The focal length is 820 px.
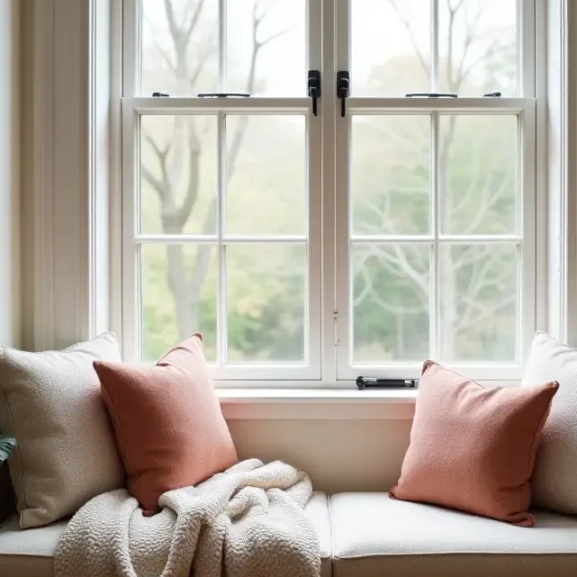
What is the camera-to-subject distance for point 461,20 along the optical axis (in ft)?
8.85

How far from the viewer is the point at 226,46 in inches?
107

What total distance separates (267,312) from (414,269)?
0.52m

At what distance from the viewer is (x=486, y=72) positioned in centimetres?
271

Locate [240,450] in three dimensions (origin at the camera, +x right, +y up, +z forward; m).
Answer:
(-0.15, -0.51, 2.64)

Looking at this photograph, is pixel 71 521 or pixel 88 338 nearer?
pixel 71 521

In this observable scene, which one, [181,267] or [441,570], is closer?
[441,570]

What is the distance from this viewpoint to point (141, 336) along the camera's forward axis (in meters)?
2.82

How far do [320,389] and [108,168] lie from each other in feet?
3.36

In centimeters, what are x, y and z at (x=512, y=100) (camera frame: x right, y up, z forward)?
(75, 63, 268)

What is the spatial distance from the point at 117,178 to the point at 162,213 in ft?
0.62

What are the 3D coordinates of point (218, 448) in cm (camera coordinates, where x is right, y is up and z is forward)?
(-20, -46, 244)

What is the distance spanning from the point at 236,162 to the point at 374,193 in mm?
479

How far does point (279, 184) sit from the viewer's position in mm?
2759

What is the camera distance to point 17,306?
260 cm

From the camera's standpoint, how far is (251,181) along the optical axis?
2.76 metres

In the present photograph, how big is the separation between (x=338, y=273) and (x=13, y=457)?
1132 mm

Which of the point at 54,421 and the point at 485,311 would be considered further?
the point at 485,311

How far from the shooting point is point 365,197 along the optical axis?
2749 millimetres

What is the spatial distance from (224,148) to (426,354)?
0.97 metres

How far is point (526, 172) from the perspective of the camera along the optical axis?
2699mm
